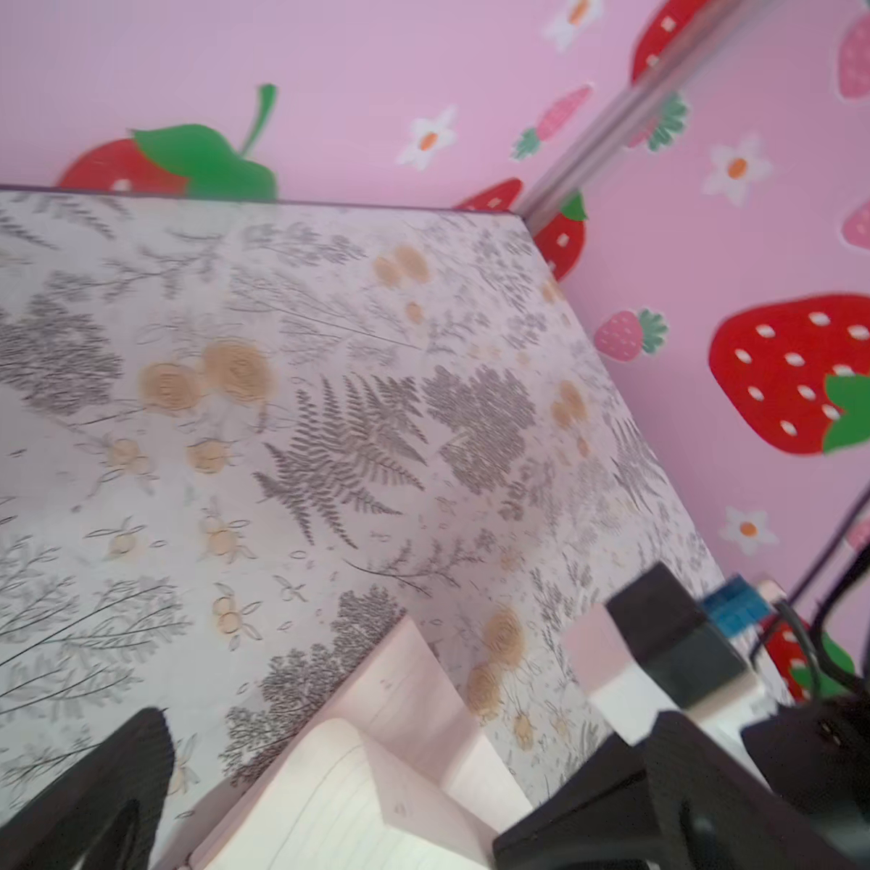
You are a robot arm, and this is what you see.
Prompt: does the gripper need to shift left to line up with the white notebook
Answer yes or no.
Response: yes

Prompt: In the direction the fingers point, how far is the white notebook ahead of the jaws?
Response: 72 millimetres

